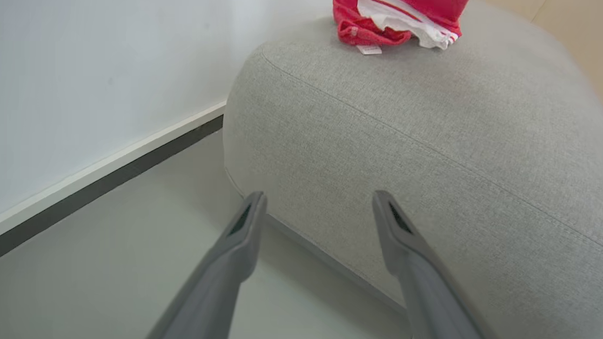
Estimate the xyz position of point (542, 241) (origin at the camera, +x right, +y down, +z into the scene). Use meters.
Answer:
(0.230, 0.068, 0.231)

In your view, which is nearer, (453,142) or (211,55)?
(453,142)

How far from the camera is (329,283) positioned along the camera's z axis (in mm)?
469

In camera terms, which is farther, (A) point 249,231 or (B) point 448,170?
(B) point 448,170

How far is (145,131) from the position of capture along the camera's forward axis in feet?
1.72

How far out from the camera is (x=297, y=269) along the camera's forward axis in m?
0.48

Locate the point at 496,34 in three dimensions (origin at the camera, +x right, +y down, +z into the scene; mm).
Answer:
(353, -246, 455)

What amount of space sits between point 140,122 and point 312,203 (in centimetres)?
38.1

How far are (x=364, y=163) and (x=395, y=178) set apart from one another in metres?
0.04

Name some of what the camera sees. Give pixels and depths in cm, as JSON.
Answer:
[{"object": "white wall", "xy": [75, 80], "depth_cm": 38.2}, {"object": "grey seat", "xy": [426, 150], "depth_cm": 26.2}]

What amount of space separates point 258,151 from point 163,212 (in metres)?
0.28

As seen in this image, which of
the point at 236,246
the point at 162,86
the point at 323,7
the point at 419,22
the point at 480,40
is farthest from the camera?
the point at 323,7

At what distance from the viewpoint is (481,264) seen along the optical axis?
10.07 inches

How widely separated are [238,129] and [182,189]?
0.871 ft

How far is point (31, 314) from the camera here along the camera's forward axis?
0.35 meters

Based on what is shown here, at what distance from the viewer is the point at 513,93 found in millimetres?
310

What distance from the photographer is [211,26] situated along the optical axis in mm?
525

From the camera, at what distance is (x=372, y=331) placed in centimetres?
42.4
